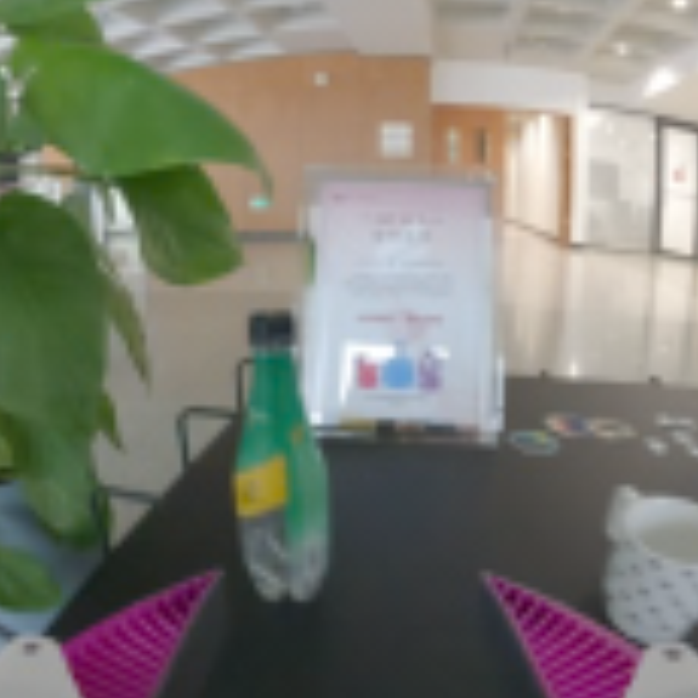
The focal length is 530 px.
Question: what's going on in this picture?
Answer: a gripper with magenta fingers is over a black table with a green and clear bottle, a sign in a stand and a patterned white mug, next to a leafy plant in a bright lobby.

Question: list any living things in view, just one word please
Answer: plant

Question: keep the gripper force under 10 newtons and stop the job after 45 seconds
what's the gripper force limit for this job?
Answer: the gripper force should stay under 10 newtons.

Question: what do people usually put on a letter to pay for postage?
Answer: a stamp

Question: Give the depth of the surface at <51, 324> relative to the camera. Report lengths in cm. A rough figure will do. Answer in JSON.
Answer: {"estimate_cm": 43}

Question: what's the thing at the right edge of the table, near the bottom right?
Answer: a white patterned mug

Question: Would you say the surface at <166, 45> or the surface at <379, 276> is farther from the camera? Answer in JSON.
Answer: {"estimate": "surface at <166, 45>"}

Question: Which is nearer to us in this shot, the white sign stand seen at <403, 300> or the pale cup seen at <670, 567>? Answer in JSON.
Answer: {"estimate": "pale cup"}

